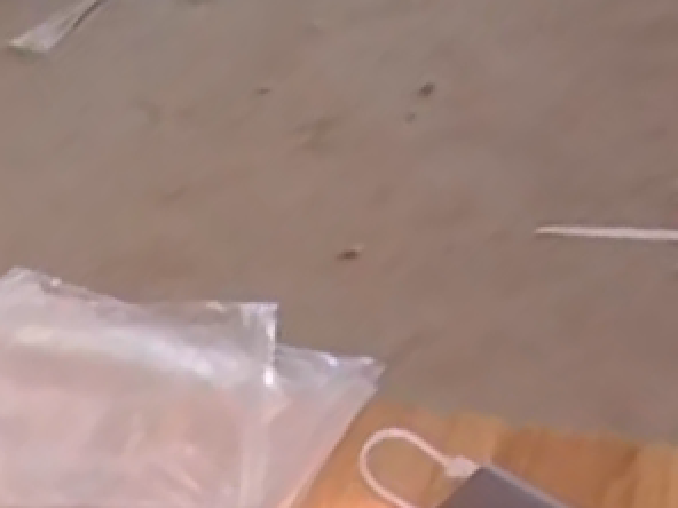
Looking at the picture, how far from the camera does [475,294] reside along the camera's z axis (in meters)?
1.733

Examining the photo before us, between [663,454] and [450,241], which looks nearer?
[663,454]

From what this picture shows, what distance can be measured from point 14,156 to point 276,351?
1.434 metres

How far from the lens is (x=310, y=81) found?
7.034 ft

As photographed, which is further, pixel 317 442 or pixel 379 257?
pixel 379 257

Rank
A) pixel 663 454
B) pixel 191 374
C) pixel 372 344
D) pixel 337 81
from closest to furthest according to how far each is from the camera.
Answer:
pixel 663 454 → pixel 191 374 → pixel 372 344 → pixel 337 81

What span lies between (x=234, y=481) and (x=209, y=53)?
1.489 metres

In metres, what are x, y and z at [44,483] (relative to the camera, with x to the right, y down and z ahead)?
(-0.169, 0.132, 0.743)

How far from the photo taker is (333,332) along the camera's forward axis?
166.3 cm

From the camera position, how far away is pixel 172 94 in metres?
2.170

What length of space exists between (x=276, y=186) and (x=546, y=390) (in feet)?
1.463

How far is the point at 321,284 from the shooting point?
1.696 meters

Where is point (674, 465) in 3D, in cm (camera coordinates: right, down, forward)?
(18.9, 11.9, 73.2)

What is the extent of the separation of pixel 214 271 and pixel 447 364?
324 mm

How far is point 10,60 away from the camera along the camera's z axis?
7.533 ft

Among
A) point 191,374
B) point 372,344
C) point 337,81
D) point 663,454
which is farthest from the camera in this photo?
point 337,81

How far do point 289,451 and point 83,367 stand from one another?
0.509ft

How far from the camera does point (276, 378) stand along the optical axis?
81.9cm

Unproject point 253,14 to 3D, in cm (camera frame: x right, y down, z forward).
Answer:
(-14.1, -39.1, 212.2)

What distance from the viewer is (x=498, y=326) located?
1.710 meters

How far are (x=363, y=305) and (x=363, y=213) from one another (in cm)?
14.9

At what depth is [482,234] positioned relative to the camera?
5.905ft

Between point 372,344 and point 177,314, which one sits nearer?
point 177,314
